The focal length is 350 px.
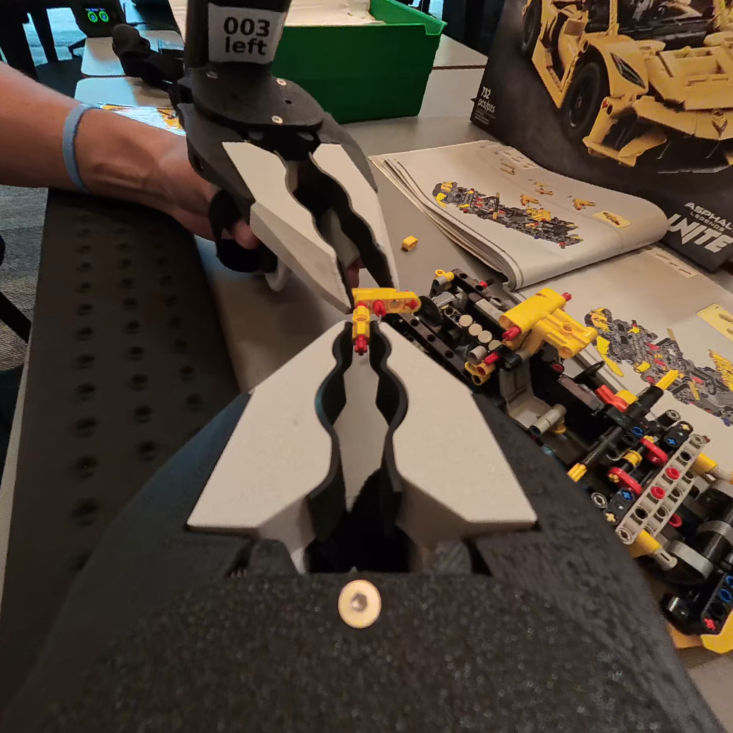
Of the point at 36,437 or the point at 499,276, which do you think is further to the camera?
the point at 499,276

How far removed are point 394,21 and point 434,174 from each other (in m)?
0.305

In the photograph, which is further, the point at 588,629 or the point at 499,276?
the point at 499,276

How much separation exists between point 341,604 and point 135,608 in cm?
3.1

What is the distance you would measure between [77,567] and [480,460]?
159 mm

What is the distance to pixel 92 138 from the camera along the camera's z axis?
25.3 cm

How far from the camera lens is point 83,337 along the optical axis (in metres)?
0.200

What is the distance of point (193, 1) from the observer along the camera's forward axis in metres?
0.167

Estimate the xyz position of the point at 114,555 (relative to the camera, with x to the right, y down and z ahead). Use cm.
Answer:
(-4.3, 3.2, 5.9)

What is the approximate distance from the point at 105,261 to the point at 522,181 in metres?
0.429

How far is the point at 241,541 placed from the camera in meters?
0.062

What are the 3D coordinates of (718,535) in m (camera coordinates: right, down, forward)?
(0.161, 0.077, 0.161)

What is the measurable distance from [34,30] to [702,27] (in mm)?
2044

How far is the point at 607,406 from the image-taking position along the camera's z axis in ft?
0.603

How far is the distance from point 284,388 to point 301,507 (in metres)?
0.038

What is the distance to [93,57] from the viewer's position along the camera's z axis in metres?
0.565

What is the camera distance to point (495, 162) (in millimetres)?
441

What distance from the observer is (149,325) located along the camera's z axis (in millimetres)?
214

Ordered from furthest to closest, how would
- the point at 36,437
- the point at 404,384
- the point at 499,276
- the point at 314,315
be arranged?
the point at 499,276 → the point at 314,315 → the point at 36,437 → the point at 404,384

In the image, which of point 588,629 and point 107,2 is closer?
point 588,629

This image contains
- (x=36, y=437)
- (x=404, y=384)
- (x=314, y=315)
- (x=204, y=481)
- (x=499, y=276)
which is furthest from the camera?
(x=499, y=276)

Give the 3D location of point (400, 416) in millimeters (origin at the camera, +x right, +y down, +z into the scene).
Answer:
(9, 13, 91)

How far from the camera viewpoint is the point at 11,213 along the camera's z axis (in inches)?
55.95
